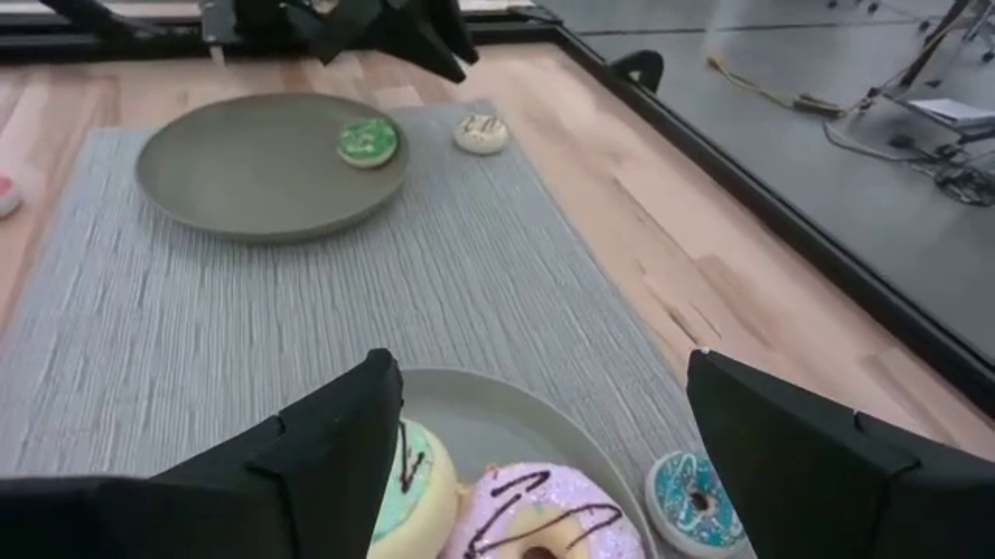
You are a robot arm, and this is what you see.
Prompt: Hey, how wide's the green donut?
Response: approx. 49 mm

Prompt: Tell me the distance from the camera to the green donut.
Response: approx. 411 mm

